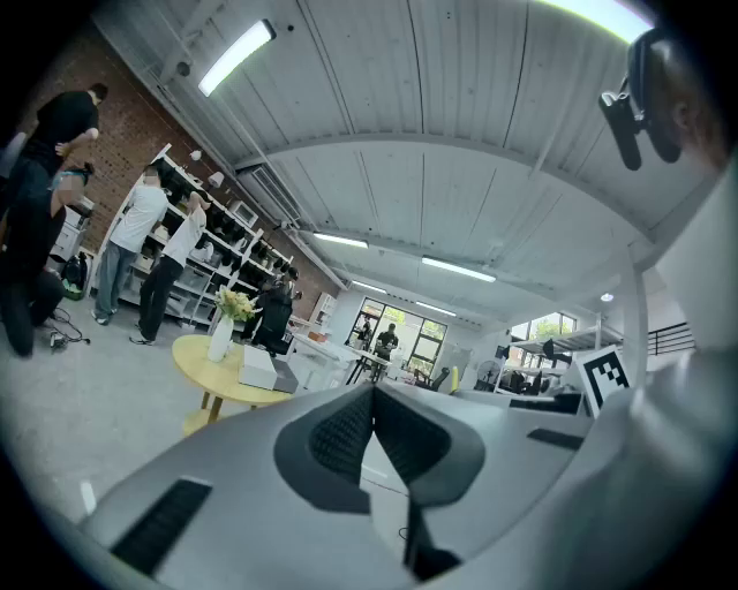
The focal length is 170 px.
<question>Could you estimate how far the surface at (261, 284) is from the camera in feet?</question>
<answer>approx. 9.9 feet</answer>
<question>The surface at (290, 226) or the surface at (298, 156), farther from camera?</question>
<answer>the surface at (290, 226)</answer>
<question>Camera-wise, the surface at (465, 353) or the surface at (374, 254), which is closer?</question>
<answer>the surface at (374, 254)</answer>
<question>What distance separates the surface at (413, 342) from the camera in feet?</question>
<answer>approx. 17.6 feet</answer>
